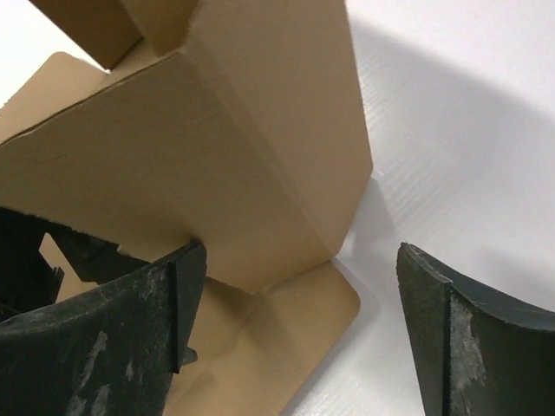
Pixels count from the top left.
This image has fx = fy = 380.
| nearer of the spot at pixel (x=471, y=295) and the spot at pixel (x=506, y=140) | spot at pixel (x=471, y=295) |
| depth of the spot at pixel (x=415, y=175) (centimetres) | 24.2 |
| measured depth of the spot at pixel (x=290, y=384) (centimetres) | 22.8 |
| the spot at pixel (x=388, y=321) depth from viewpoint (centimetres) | 22.1 |
